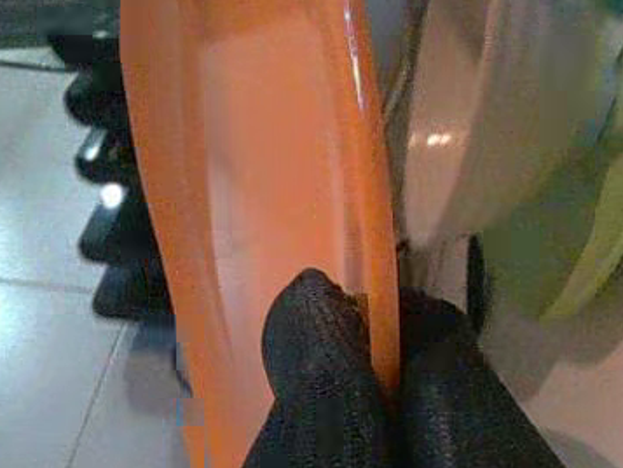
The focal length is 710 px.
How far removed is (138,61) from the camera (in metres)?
0.236

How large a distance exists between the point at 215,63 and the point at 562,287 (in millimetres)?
170

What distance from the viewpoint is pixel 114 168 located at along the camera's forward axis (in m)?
0.718

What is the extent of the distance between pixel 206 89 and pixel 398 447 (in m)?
0.153

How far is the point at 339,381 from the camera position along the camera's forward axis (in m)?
0.072

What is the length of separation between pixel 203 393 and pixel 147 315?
56.1cm

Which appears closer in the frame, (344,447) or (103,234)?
(344,447)

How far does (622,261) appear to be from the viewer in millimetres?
254

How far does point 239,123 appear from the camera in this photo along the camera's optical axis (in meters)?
0.189

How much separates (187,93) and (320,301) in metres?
0.140

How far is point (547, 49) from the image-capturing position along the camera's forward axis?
245mm

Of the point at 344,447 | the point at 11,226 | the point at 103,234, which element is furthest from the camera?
the point at 11,226

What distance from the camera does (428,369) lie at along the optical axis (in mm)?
74

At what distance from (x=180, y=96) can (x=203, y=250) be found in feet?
0.161

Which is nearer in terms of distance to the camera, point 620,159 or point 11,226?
point 620,159

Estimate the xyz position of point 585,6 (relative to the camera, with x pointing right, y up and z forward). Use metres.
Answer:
(0.100, 0.083, 0.261)

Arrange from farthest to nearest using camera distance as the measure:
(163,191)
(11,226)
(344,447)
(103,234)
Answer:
(11,226) → (103,234) → (163,191) → (344,447)

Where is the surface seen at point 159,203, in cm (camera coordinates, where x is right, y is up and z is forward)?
(-5.5, 1.0, 25.8)

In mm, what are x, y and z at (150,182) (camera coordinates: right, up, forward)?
(-59, 18, 262)

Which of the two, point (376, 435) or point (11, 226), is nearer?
point (376, 435)

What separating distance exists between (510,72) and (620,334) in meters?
0.100

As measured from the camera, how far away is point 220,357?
0.231 metres

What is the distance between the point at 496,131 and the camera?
24.3cm
